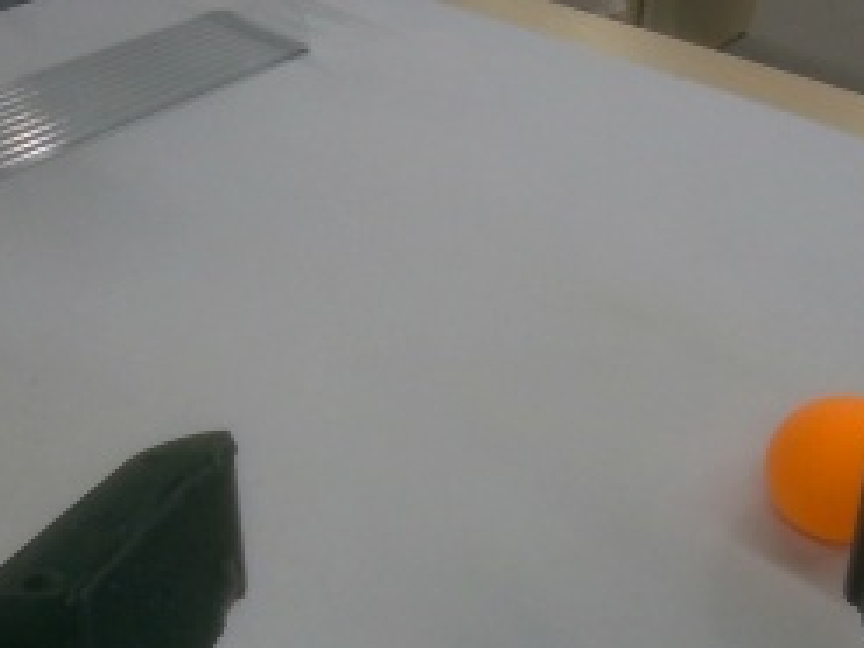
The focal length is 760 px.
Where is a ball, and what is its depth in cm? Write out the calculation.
Pixel: (834, 467)
Edge pixels: (789, 528), (863, 397)
Apparent size = √((863 − 789)² + (528 − 397)²) = 150 px
Actual size ≈ 4.2 cm
Depth = focal length × actual size ÷ apparent size = 760 × 4.2 ÷ 150 = 21.3 cm
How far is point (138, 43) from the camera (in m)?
0.455
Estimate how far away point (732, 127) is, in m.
0.388
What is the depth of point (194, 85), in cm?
41.7
